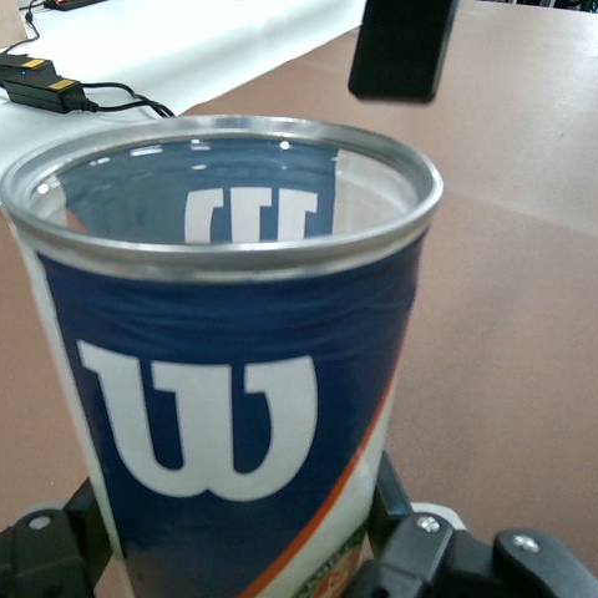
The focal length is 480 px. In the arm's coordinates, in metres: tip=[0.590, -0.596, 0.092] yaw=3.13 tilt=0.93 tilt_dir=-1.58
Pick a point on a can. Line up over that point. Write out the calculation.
Can: at (226, 374)
Going straight down, the gripper lands at: (259, 578)
Error right in the picture ≈ 0.003 m
Error up in the picture ≈ -0.026 m (as if seen from straight overhead; perspective puts the point's pixel above the landing spot)
Picture right, in the arm's axes = (cos(yaw), sin(yaw)) = (cos(3.13), sin(3.13)) = (-1.000, 0.012)
Picture up, in the arm's axes = (-sin(yaw), cos(yaw)) = (-0.012, -1.000)
Move = error right * picture right + error up * picture up = 0.003 * (-1.000, 0.012) + (-0.026) * (-0.012, -1.000) = (-0.003, 0.026) m
New position = tip + move = (0.590, -0.596) + (-0.003, 0.026) = (0.587, -0.570) m
Distance to move = sqrt((-0.003)^2 + 0.026^2) = 0.026 m
Lined up before the move (within 0.02 m)? 0.026 >= 0.02, so no
